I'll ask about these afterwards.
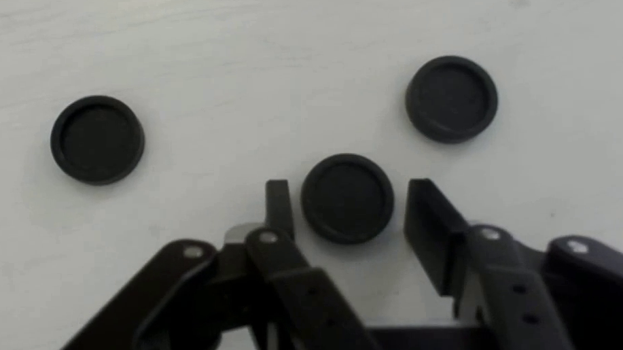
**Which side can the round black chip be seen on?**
Right

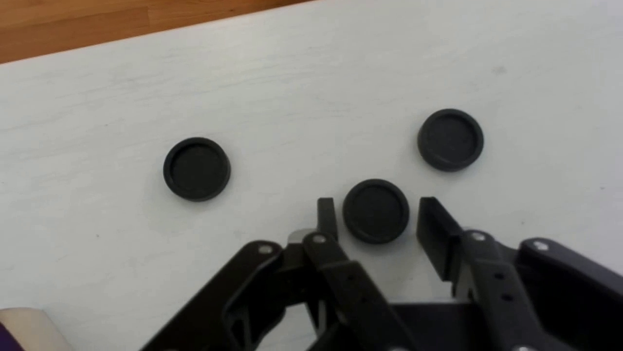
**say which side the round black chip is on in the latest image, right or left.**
Right

